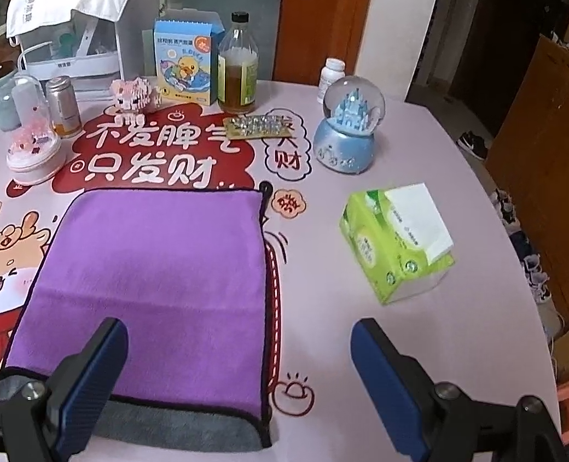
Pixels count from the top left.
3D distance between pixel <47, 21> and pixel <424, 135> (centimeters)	82
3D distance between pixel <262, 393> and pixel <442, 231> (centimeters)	28
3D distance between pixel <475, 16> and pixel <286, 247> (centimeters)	330
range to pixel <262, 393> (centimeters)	30
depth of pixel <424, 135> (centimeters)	69
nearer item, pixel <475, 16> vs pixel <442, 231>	pixel <442, 231>
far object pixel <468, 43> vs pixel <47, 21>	pixel <468, 43>
